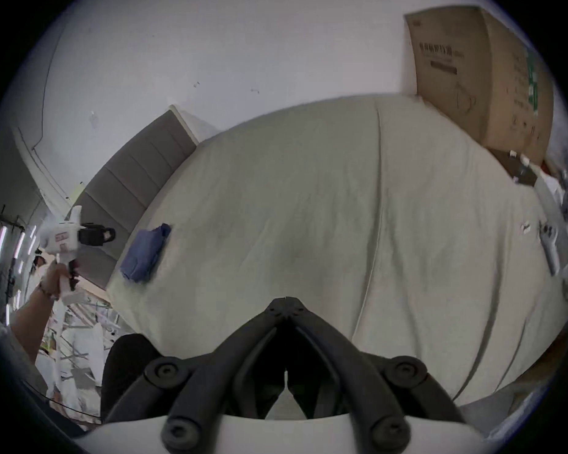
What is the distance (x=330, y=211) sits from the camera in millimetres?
319

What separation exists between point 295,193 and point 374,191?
16.7cm

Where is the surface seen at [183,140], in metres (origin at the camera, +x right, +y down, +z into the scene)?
(-0.686, -0.594, 0.962)

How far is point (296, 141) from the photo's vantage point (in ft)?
1.777

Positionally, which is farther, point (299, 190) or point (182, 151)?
point (182, 151)

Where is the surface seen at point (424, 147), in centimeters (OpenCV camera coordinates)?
(38.6, -21.9, 34.0)

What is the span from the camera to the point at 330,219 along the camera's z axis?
0.306m

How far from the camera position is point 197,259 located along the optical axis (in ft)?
1.182

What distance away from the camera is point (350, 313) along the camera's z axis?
0.203 meters

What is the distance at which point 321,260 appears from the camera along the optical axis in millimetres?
265

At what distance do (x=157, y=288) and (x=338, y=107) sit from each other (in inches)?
38.41

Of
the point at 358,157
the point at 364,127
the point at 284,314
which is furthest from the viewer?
the point at 364,127

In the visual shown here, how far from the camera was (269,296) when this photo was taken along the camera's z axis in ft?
0.841

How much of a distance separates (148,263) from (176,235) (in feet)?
0.408

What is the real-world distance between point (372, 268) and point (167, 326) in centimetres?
40.7

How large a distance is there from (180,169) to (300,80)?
0.859m

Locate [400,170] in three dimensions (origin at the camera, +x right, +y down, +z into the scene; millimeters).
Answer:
(260, -127, 320)

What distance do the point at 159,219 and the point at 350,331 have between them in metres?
0.712

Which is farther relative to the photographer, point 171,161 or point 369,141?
point 171,161

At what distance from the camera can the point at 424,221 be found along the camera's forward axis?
23.6 centimetres

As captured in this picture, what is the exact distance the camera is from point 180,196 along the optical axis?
611 mm

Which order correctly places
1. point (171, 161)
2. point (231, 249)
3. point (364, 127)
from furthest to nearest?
point (171, 161)
point (364, 127)
point (231, 249)

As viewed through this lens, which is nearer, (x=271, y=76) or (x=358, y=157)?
(x=358, y=157)
